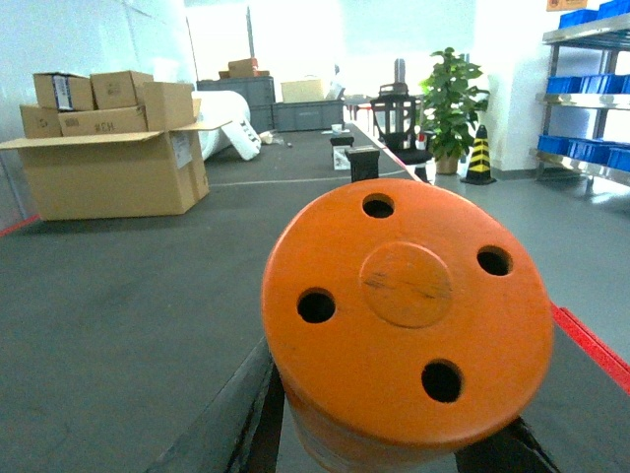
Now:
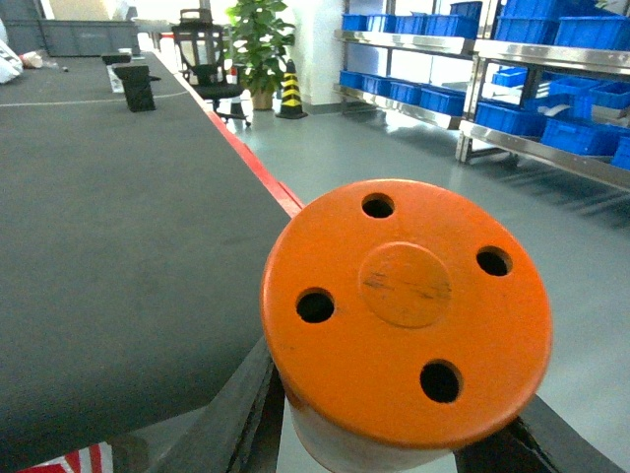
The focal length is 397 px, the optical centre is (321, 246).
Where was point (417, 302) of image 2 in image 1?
moved
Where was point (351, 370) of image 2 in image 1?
moved
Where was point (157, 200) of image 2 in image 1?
hidden
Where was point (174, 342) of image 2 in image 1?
out of view
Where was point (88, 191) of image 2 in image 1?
hidden
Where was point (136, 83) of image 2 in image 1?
[367, 166]
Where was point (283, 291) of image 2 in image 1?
moved
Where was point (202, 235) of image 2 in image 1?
hidden
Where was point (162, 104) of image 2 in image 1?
hidden
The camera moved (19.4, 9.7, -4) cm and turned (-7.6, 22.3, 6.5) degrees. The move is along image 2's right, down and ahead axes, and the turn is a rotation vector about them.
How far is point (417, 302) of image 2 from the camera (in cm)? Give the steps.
Match in image 1: it moved, so can't triangulate
Depth ≈ 6.3 cm
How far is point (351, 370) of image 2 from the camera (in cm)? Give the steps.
Match in image 1: it moved, so can't triangulate
Depth ≈ 6.2 cm
